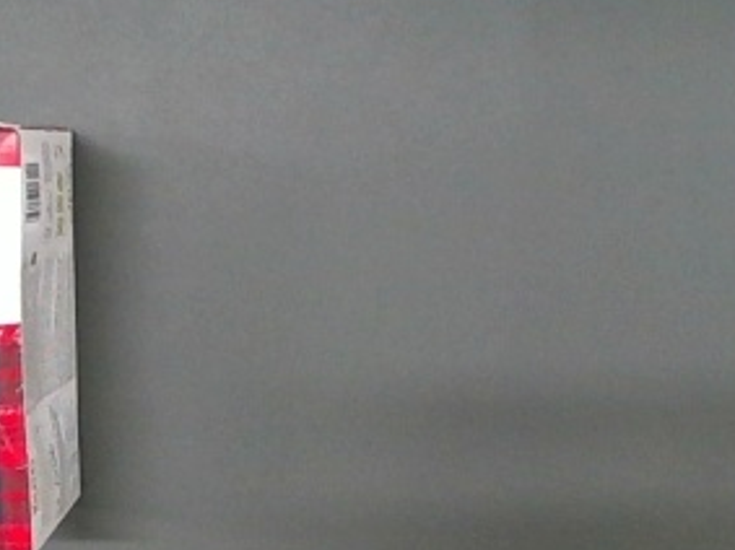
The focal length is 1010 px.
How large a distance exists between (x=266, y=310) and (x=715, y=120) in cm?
26.1

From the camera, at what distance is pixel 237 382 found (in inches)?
22.01

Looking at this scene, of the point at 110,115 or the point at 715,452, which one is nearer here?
the point at 110,115

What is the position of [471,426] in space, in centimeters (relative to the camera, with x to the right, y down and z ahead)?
(5.8, 8.6, 56.9)

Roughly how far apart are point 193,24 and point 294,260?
0.135 metres

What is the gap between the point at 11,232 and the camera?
44.6cm

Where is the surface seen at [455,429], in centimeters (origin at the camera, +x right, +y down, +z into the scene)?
(4.9, 8.8, 56.8)

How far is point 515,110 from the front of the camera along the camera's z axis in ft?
1.795

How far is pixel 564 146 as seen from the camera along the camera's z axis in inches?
21.68

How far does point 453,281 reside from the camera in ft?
1.830

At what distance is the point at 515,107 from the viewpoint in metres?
0.547

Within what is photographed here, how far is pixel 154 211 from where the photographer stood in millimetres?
544

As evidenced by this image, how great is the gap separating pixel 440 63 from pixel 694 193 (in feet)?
0.508

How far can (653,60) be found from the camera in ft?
1.795

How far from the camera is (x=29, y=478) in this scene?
0.465m

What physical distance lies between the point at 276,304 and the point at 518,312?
0.133 metres

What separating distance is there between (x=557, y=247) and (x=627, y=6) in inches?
5.12

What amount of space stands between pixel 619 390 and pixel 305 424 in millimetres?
177

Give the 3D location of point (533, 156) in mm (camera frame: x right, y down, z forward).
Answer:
(88, -62, 551)
